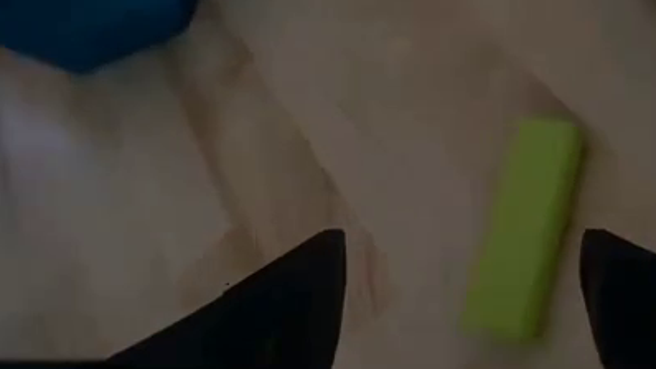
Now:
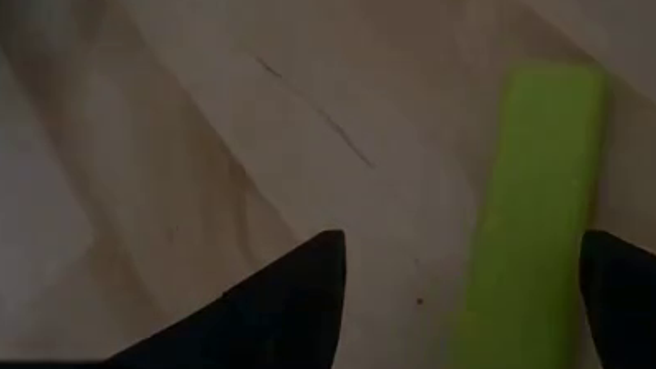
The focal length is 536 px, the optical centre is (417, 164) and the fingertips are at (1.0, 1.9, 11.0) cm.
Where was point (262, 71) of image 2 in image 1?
[353, 121]
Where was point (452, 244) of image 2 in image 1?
[469, 240]
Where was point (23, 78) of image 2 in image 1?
[189, 115]
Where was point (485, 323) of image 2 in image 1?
[486, 289]
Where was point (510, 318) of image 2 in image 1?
[503, 287]
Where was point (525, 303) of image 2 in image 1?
[513, 278]
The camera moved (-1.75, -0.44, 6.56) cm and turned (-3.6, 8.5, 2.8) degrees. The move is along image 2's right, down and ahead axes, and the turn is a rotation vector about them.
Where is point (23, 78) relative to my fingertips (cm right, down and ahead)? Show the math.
Same point in image 1: (189, 115)
Lens distortion: small
Without the rotation = (189, 115) rotated by (3.6, -8.5, -2.8) degrees = (83, 90)
Shift in x = 83 - 23 = 60 px
Pixels from centre = 83 - 417 = -334 px
Depth = (focal length × move right - pixels from centre × move ahead) / shift = (536 × (-1.75) - (-334) × 6.56) / 60 = (-938 - (-2191.04)) / 60 = 1253.04 / 60 = 20.9 cm
Right of the camera ≈ -15.6 cm
Down from the camera ≈ -3.4 cm
Offset = (right, down, depth) - fingertips = (-15.6, -3.4, 20.9) - (1.0, 1.9, 11.0) = (-16.6, -5.3, 9.9) cm
Between the fingers? no
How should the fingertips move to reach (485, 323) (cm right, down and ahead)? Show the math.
Same point in image 1: (486, 289)
Lens distortion: small
Without the rotation = (486, 289) rotated by (3.6, -8.5, -2.8) degrees = (411, 251)
Shift in x = 411 - 485 = -74 px
Pixels from centre = 411 - 417 = -6 px
Depth = (focal length × move right - pixels from centre × move ahead) / shift = (536 × (-1.75) - (-6) × 6.56) / (-74) = (-938 - (-39.36)) / (-74) = -898.64 / (-74) = 12.1 cm
Right of the camera = (x - centre x) × depth / focal length = (485 - 417) × 12.1 / 536 = 1.5 cm
Down from the camera = (y - centre y) × depth / focal length = (323 - 164) × 12.1 / 536 = 3.6 cm
Offset = (right, down, depth) - fingertips = (1.5, 3.6, 12.1) - (1.0, 1.9, 11.0) = (0.5, 1.7, 1.1) cm
Between the fingers? no
